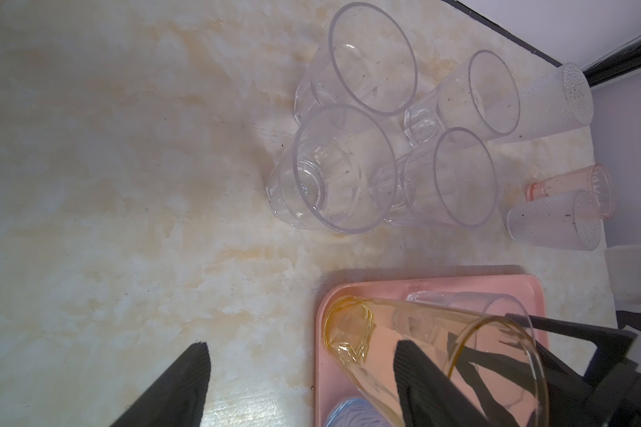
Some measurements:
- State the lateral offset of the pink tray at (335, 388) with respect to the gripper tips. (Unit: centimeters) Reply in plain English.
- Roughly 3.6 centimetres to the right for the pink tray.
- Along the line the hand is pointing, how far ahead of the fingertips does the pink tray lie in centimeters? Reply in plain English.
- Roughly 8.6 centimetres.
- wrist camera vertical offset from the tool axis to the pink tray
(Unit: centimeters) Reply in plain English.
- Should be 16.2 centimetres down.
